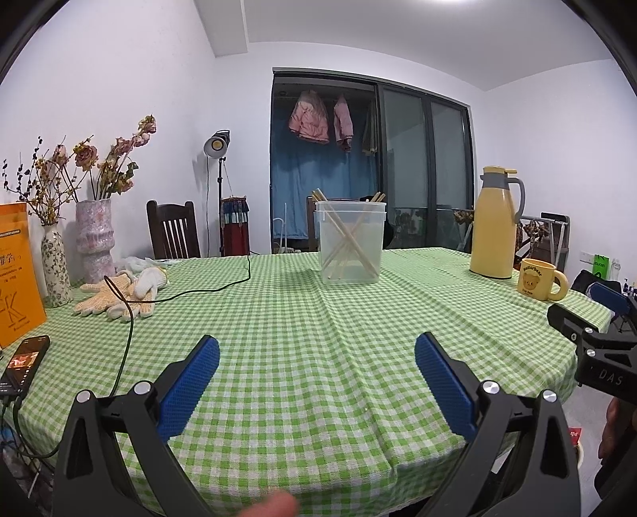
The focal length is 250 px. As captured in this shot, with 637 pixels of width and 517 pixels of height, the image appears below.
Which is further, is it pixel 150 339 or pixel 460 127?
pixel 460 127

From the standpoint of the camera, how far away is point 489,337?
256mm

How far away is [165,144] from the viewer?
1.058 metres

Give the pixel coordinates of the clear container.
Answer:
(350, 242)

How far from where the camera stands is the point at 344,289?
486mm

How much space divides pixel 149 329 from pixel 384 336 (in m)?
0.334

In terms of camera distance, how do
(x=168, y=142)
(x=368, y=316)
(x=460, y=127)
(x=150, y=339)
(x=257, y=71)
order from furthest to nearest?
(x=460, y=127), (x=257, y=71), (x=168, y=142), (x=368, y=316), (x=150, y=339)

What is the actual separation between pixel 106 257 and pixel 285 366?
0.633 m

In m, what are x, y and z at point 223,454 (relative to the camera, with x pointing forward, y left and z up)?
(0.127, 0.065, -0.132)

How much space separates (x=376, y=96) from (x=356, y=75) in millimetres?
314

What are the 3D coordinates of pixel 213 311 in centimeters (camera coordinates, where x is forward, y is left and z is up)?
(37.6, 16.9, -7.2)

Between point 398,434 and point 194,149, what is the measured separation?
2036 mm

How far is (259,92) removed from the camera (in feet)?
5.782

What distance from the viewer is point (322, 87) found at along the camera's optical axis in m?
2.269

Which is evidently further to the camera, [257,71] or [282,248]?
[282,248]

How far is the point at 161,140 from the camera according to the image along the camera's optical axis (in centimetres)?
100.4

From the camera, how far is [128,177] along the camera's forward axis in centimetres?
55.9

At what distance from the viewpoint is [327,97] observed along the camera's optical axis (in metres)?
2.539
